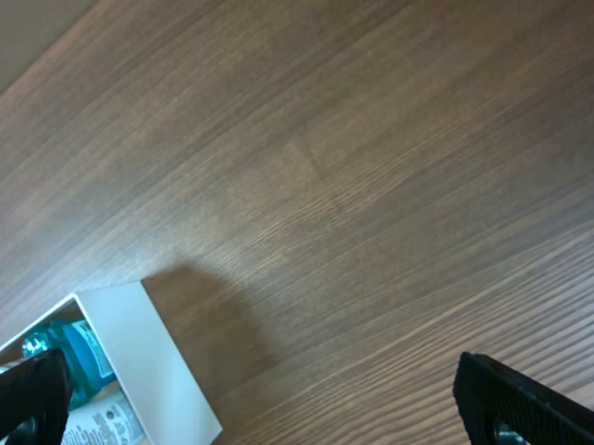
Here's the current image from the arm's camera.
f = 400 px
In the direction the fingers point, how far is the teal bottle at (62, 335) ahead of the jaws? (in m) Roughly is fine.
~0.20 m

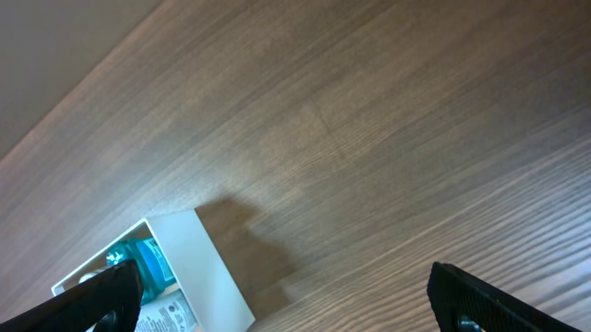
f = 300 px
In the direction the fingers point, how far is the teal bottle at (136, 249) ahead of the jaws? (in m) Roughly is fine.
~0.20 m

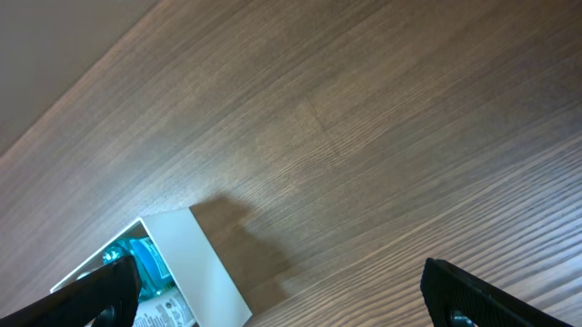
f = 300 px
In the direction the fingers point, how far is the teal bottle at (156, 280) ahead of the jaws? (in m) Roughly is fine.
~0.18 m

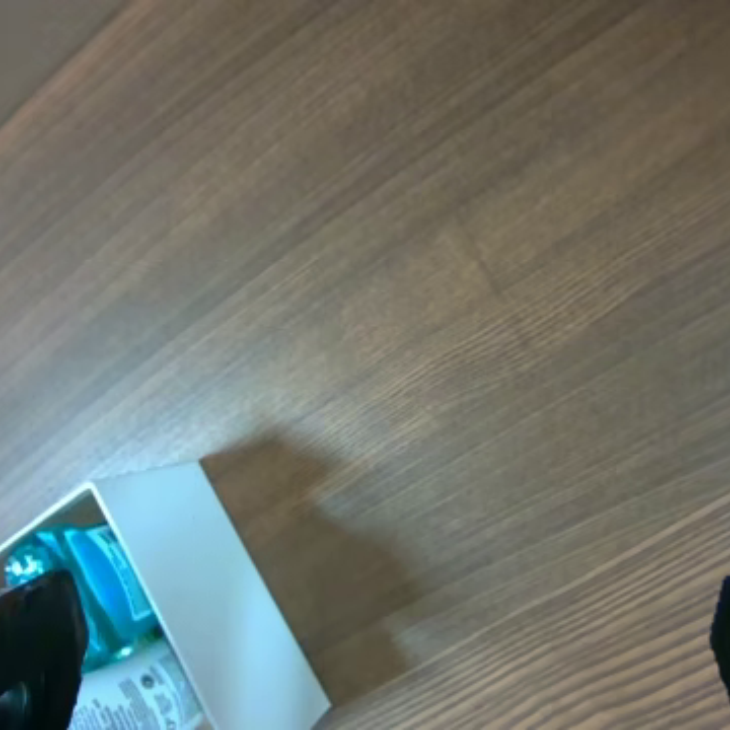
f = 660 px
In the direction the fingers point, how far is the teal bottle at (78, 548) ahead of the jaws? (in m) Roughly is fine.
~0.20 m

